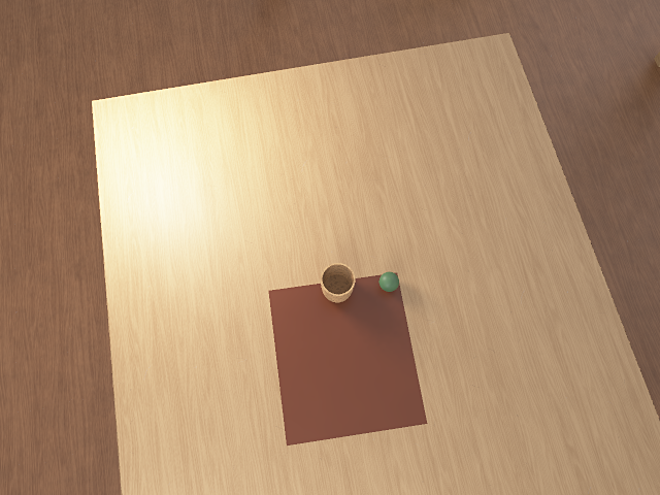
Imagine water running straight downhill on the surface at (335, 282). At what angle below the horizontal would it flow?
1°
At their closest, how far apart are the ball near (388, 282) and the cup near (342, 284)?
5.1 centimetres
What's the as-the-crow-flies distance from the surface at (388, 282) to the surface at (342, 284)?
9.4 centimetres
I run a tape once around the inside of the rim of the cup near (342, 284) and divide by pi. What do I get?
6.0 centimetres
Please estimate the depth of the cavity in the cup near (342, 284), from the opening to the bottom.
5.8 centimetres
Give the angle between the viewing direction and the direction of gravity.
20°
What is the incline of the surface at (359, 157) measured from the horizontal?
0°
